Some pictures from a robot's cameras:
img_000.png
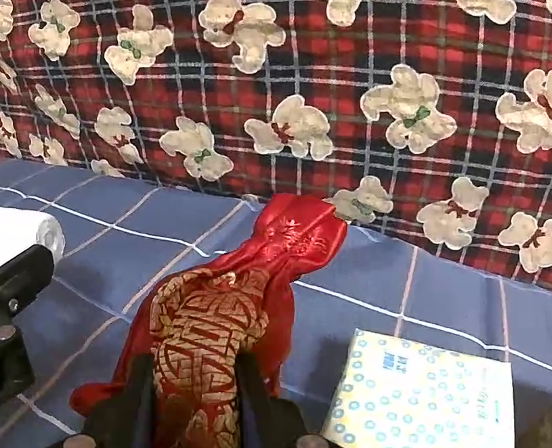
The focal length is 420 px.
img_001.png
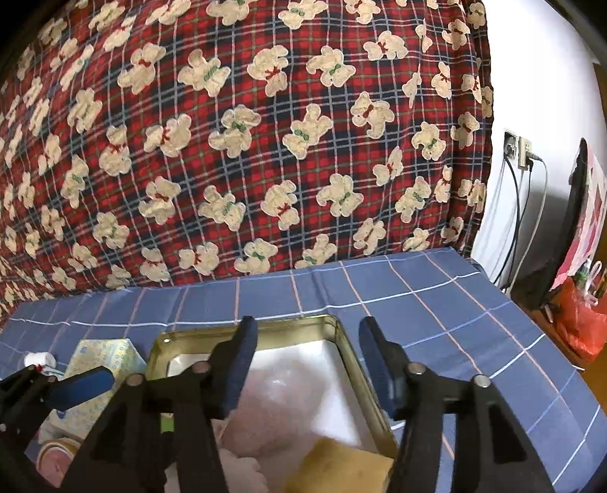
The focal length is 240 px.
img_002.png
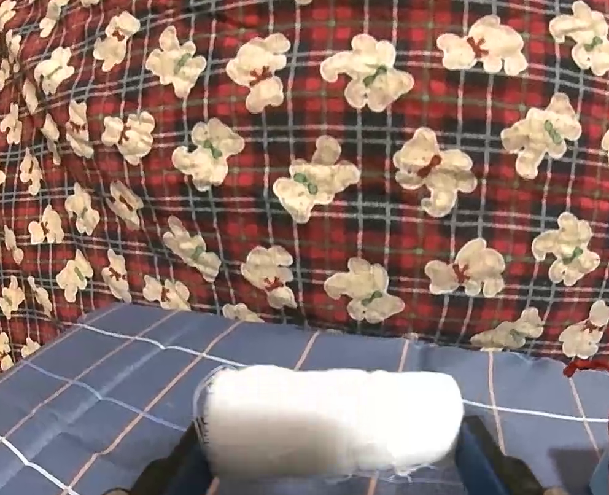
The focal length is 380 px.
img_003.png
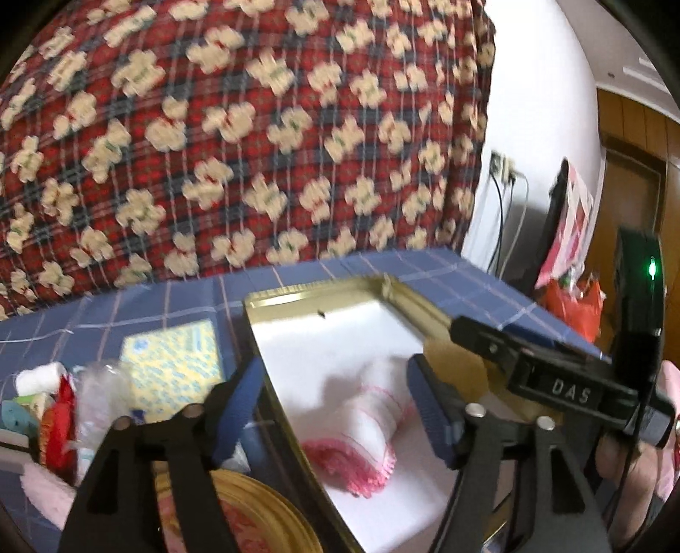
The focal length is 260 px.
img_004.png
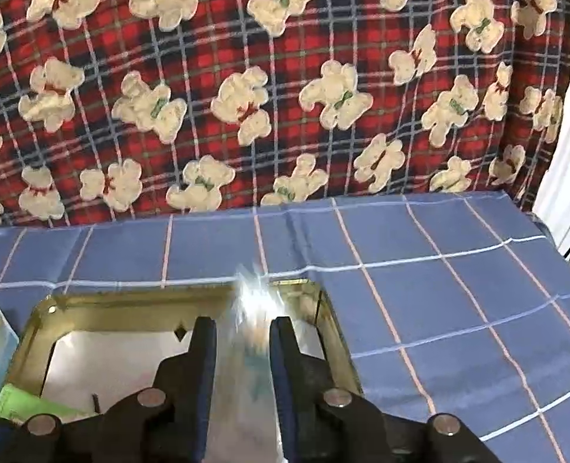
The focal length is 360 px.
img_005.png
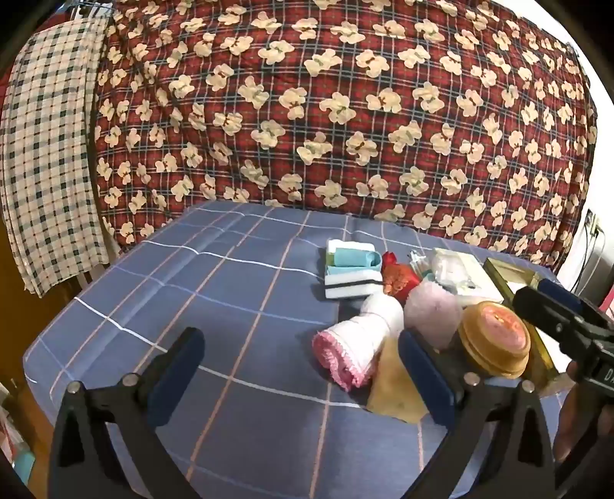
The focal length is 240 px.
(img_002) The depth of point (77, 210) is 0.46 m.
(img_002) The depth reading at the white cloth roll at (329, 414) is 0.10 m.
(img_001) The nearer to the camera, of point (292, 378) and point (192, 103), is point (292, 378).
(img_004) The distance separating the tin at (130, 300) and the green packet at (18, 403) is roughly 0.11 m.
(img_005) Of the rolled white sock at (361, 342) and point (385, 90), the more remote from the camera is point (385, 90).
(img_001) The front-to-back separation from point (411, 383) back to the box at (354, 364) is 0.13 m.
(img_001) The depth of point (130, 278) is 0.35 m.
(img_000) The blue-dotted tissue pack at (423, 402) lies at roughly 0.16 m from the camera.
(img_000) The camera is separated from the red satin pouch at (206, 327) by 0.11 m.
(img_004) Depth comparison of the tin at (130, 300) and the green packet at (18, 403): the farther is the tin.
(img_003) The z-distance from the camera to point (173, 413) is 0.12 m.
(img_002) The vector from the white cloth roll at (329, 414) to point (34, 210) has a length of 0.60 m.
